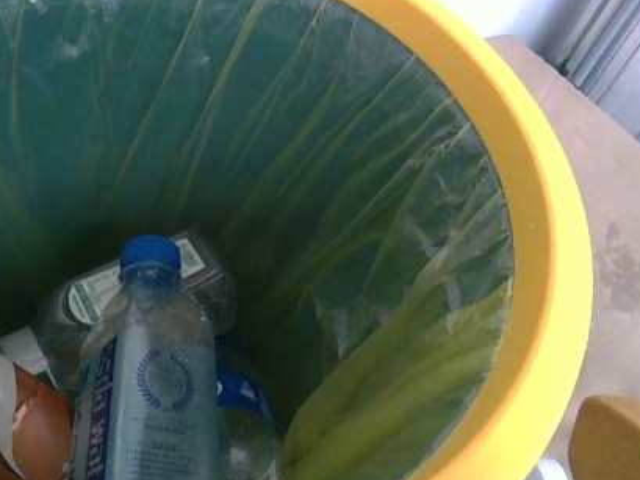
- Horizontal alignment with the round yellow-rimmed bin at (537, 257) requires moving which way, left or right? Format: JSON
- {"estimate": "right"}
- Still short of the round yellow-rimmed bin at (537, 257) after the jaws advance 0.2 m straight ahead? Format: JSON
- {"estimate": false}
